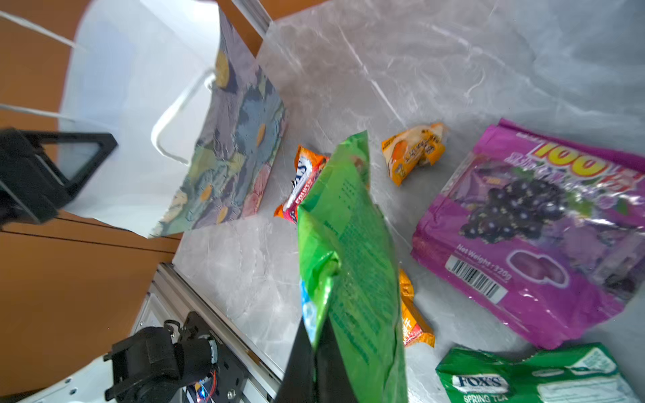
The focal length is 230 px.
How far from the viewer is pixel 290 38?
1.990 feet

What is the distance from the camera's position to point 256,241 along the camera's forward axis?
0.445 meters

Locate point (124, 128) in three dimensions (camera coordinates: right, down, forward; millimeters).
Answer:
(-223, -74, 264)

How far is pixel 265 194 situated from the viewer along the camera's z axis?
0.472 metres

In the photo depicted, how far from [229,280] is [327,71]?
1.493ft

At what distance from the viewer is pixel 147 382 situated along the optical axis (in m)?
0.310

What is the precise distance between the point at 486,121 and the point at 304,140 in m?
0.294

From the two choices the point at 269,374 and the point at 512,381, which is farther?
the point at 269,374

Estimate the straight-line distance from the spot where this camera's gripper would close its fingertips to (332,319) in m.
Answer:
0.020

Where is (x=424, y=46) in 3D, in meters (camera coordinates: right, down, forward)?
(0.180, -0.232, 0.373)

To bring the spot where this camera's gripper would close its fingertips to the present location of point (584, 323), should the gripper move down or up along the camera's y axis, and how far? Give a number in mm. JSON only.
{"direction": "down", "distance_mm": 35}

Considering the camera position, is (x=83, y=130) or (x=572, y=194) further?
(x=83, y=130)

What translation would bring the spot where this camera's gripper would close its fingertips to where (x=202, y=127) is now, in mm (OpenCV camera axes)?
(-108, -112, 120)

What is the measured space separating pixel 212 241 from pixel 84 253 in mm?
263

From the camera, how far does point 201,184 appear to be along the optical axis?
0.814 feet

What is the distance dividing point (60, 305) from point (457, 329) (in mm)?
728

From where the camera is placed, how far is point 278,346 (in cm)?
35.1

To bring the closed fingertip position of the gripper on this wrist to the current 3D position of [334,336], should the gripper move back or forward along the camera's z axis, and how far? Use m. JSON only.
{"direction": "back", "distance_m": 0.018}

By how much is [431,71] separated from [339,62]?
0.195 meters

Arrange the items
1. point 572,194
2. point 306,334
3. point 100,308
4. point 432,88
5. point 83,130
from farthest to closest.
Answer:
point 100,308 > point 432,88 > point 83,130 > point 572,194 > point 306,334

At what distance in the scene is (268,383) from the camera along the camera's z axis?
0.347m

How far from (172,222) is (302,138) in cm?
29.7

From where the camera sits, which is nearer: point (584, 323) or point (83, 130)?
point (584, 323)

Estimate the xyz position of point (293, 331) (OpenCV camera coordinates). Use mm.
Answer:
(-34, 192, 347)

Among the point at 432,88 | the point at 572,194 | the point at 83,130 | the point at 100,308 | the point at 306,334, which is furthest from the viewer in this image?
the point at 100,308

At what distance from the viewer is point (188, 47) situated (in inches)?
10.35

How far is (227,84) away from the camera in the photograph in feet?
0.770
